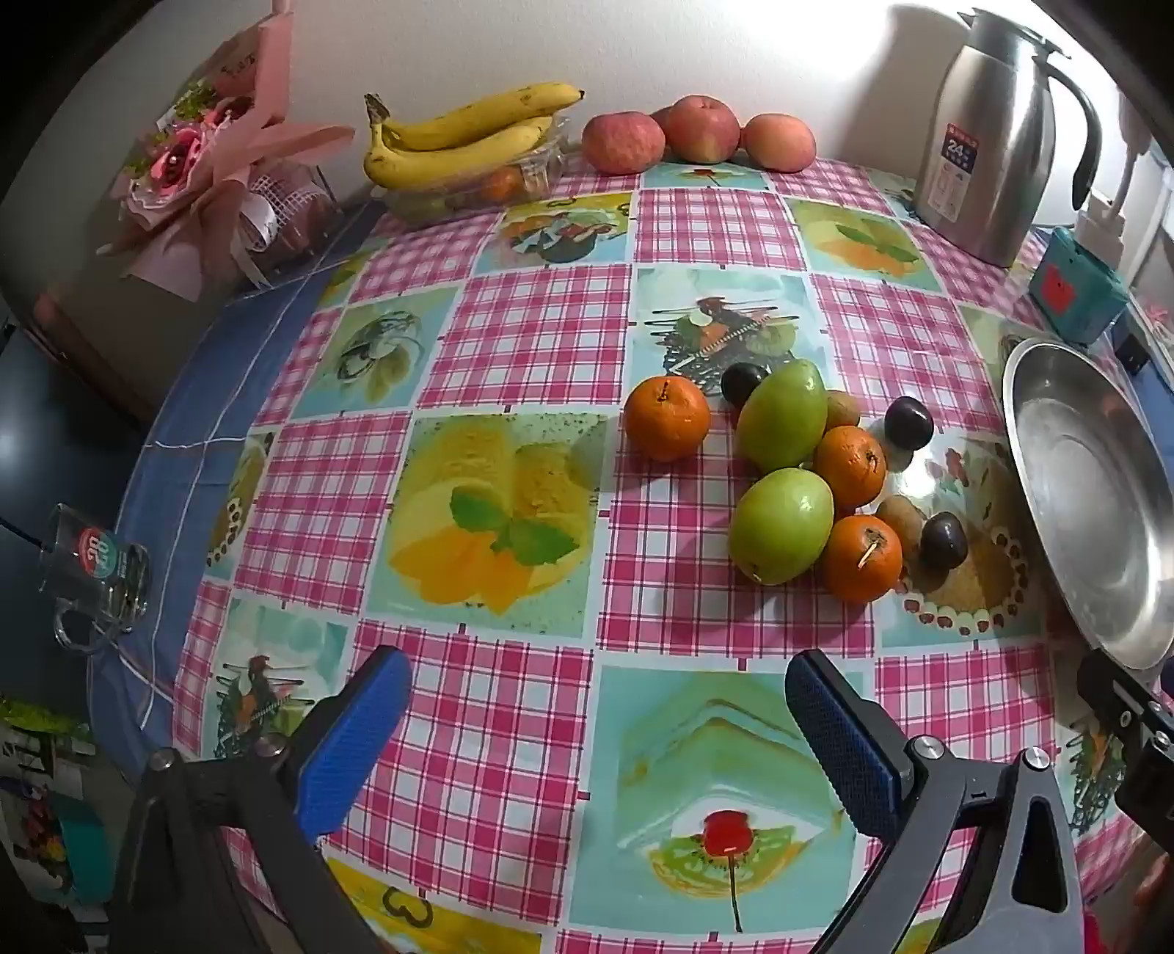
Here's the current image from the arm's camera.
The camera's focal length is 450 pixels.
Turning the image 90 degrees clockwise, in which half would the green apple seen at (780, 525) land, bottom or top?
bottom
If the centre marker had to be moved to sit on the green apple, should the marker go left or right?
right
